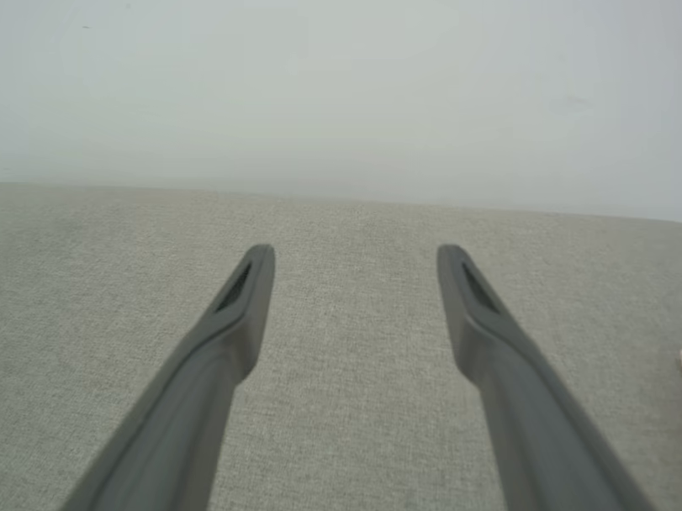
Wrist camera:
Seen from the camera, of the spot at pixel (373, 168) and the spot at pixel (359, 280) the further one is the spot at pixel (373, 168).
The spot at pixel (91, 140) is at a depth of 26.3 inches.
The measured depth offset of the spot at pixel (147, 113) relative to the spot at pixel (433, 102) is 3.3 inches.
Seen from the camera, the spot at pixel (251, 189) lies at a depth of 26.2 inches.
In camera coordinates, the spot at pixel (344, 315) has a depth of 11.9 inches.
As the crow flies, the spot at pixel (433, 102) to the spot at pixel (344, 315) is 14.0 inches.
